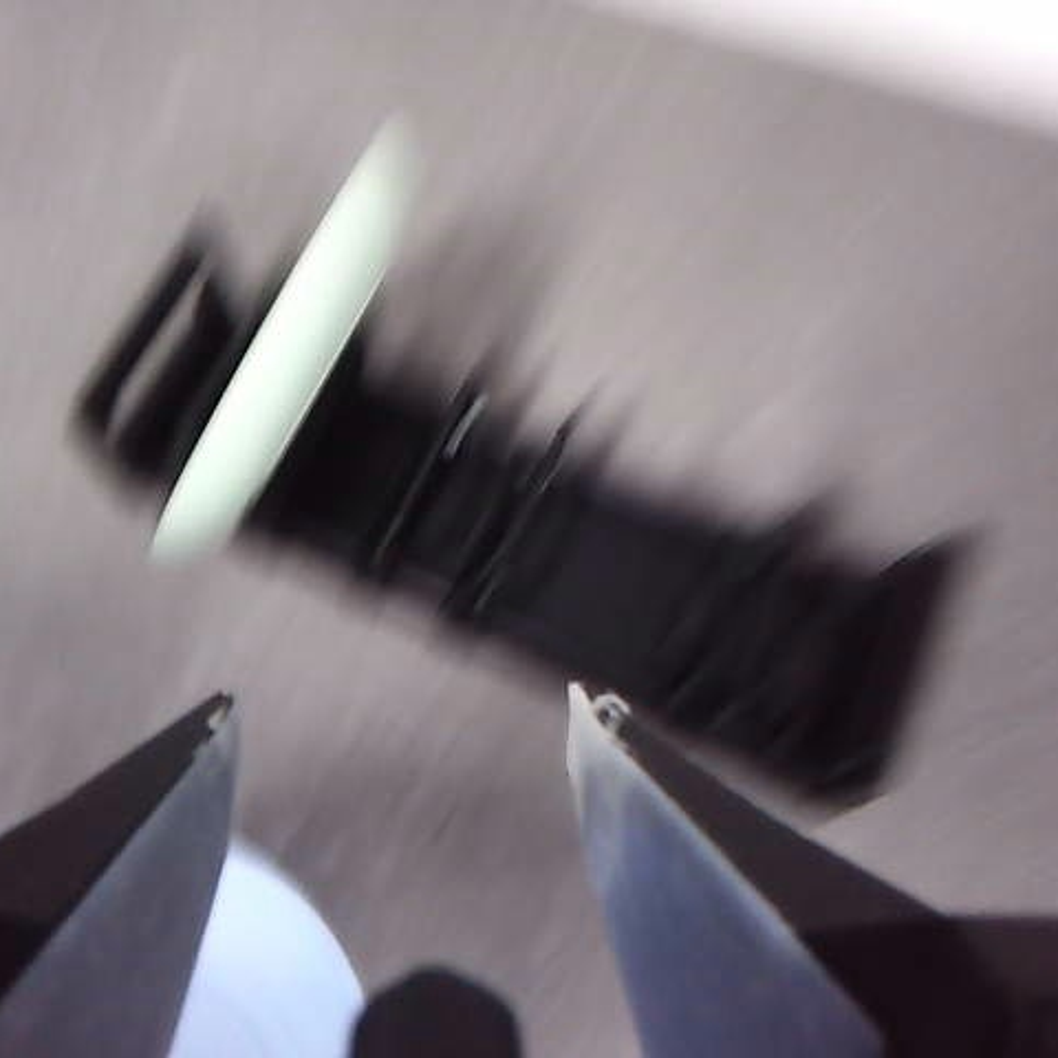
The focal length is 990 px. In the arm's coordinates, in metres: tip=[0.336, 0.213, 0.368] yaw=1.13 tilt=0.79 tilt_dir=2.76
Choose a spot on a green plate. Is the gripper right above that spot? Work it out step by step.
Green plate: pixel (283, 340)
Where the gripper would land: (457, 895)
Offset right in the picture ≈ -0.059 m
Offset up in the picture ≈ 0.176 m
Picture right, in the arm's axes = (cos(yaw), sin(yaw)) = (cos(1.13), sin(1.13)) = (0.427, 0.904)
Picture up, in the arm's axes = (-sin(yaw), cos(yaw)) = (-0.904, 0.427)
Move = offset right × picture right + offset up × picture up = -0.059 × (0.427, 0.904) + 0.176 × (-0.904, 0.427) = (-0.184, 0.022) m
New position = tip + move = (0.336, 0.213) + (-0.184, 0.022) = (0.152, 0.235) m
Length of the move = √((-0.184)² + 0.022²) = 0.185 m
Lined up (within 0.02 m)? 0.185 ≥ 0.02, so no
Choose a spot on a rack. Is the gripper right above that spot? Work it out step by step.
Rack: pixel (646, 574)
Where the gripper would land: (457, 895)
Offset right in the picture ≈ 0.098 m
Offset up in the picture ≈ 0.153 m
Picture right, in the arm's axes = (cos(yaw), sin(yaw)) = (cos(1.13), sin(1.13)) = (0.427, 0.904)
Picture up, in the arm's axes = (-sin(yaw), cos(yaw)) = (-0.904, 0.427)
Move = offset right × picture right + offset up × picture up = 0.098 × (0.427, 0.904) + 0.153 × (-0.904, 0.427) = (-0.096, 0.154) m
New position = tip + move = (0.336, 0.213) + (-0.096, 0.154) = (0.240, 0.367) m
Length of the move = √((-0.096)² + 0.154²) = 0.181 m
Lined up (within 0.02 m)? 0.181 ≥ 0.02, so no
